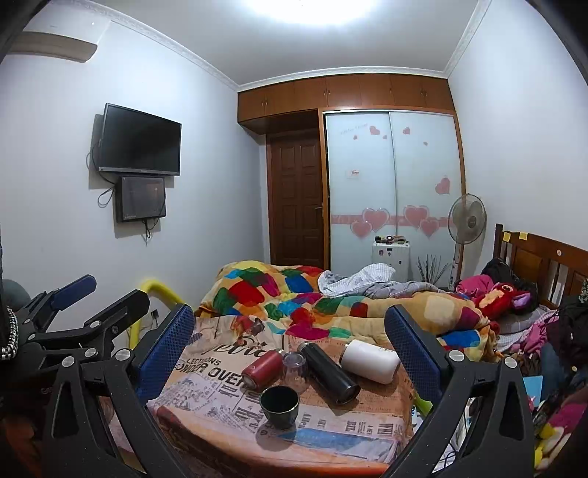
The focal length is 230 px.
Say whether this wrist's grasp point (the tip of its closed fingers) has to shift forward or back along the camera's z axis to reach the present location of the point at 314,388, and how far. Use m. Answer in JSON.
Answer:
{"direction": "forward", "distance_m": 0.333}

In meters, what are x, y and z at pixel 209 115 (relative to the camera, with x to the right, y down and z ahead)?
(-0.799, -1.324, 1.988)

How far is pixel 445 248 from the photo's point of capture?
1.97 metres

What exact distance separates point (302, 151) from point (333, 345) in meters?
2.80

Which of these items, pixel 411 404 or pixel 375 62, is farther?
pixel 375 62

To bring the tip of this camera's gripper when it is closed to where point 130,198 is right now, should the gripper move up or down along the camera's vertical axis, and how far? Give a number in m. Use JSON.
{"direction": "up", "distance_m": 0.323}

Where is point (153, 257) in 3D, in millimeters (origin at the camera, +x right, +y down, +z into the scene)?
(-983, 102, 1469)

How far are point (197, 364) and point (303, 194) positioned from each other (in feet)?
9.02

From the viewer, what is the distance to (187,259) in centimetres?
184.6

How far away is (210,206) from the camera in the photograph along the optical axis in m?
2.15

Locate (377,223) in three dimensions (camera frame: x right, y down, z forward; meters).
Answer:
(0.940, -0.211, 2.227)

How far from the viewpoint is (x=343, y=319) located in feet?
3.01

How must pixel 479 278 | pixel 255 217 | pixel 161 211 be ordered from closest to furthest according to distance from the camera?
pixel 479 278 → pixel 161 211 → pixel 255 217

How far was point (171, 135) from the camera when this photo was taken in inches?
57.41

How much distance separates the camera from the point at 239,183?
2684 mm

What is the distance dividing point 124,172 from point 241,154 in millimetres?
1752

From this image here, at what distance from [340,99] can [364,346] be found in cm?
246.7

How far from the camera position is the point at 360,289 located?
1.06m

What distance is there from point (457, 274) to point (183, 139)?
9.749 feet

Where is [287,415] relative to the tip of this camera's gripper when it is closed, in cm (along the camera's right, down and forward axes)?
(0.0, 26.9, 19.0)

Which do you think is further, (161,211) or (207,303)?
(161,211)

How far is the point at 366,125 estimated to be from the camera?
2.09m

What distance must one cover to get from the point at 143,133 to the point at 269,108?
164.3 cm

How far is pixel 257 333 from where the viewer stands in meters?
0.80

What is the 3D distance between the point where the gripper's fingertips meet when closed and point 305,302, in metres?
1.01

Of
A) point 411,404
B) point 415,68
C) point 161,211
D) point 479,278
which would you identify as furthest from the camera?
point 415,68

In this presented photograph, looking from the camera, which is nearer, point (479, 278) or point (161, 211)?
point (479, 278)
